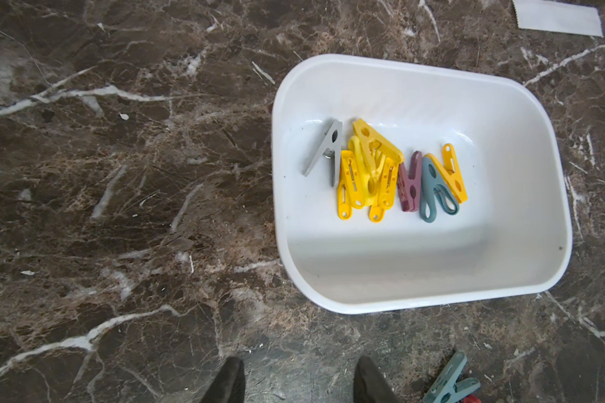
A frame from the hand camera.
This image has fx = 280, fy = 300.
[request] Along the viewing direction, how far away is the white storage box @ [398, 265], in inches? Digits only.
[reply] 9.8
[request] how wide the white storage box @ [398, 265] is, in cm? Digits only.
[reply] 16.2
